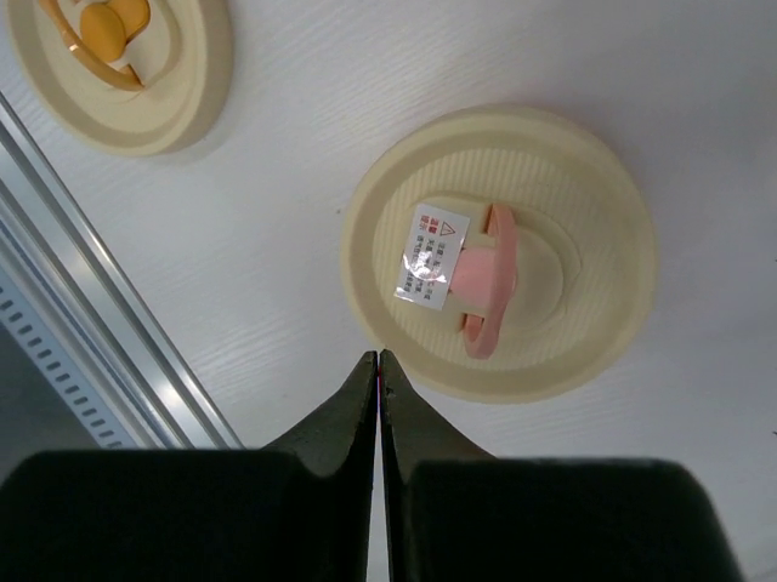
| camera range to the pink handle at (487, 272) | 17.3 cm |
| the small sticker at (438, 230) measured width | 2.0 cm |
